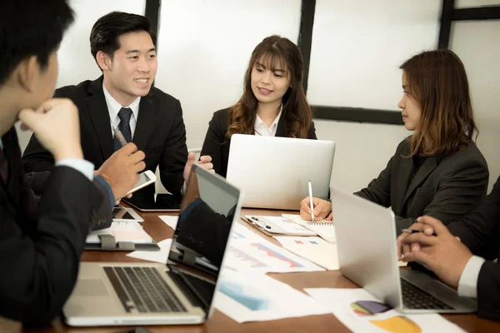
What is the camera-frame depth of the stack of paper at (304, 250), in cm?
185.7
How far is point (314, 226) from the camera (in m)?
2.213
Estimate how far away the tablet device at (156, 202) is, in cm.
236.5
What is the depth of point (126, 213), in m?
2.040
